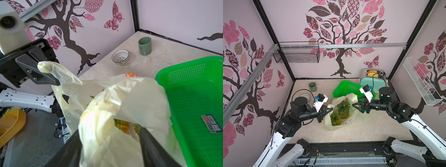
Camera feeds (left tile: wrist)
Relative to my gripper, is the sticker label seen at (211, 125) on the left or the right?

right

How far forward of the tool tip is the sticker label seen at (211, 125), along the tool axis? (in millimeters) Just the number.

161

